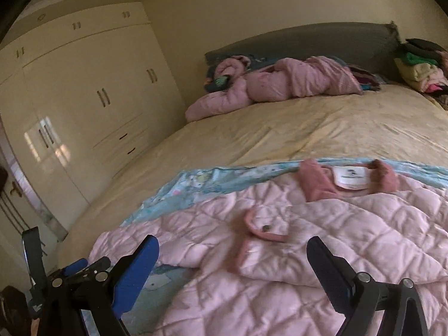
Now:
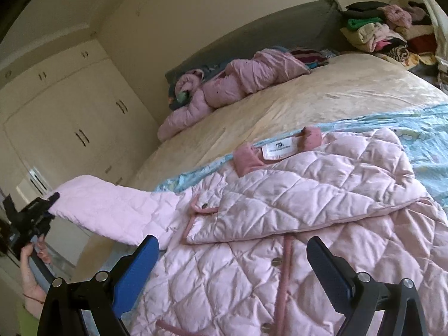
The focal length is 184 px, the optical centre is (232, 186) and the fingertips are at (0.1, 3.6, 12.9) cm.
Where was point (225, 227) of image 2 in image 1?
[301, 269]
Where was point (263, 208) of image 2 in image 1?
[351, 254]
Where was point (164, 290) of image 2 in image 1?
[198, 329]
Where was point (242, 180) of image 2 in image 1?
[318, 207]
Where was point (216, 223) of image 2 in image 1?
[286, 260]
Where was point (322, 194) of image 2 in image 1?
[407, 252]
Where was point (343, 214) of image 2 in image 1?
[422, 277]
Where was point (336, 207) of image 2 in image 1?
[417, 269]
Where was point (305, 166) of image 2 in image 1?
[389, 212]
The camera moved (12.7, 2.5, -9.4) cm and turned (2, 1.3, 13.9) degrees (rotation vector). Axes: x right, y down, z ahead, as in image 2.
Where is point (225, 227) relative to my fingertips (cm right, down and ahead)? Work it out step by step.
Same point in image 1: (301, 269)
Lens distortion: too large to triangulate
Depth by eye ≈ 30.9 cm
Right of the camera ≈ -1.3 cm
Down from the camera ≈ 7.0 cm
From the fingertips = (right, down, depth) − fingertips = (-1.3, 7.0, 30.9) − (0.1, 3.6, 12.9) = (-1.4, 3.4, 18.0) cm
Would the fingertips close on that exact spot? no
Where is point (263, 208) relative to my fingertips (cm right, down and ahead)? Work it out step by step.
Same point in image 1: (351, 254)
Lens distortion: too large to triangulate
Depth by eye ≈ 28.7 cm
Right of the camera = (x − centre x) × depth ÷ focal length = (263 − 232) × 28.7 ÷ 184 = 4.8 cm
Down from the camera = (y − centre y) × depth ÷ focal length = (208 − 186) × 28.7 ÷ 184 = 3.4 cm
From the fingertips = (right, down, depth) − fingertips = (4.8, 3.4, 28.7) − (0.1, 3.6, 12.9) = (4.7, -0.2, 15.8) cm
Would the fingertips close on that exact spot? no
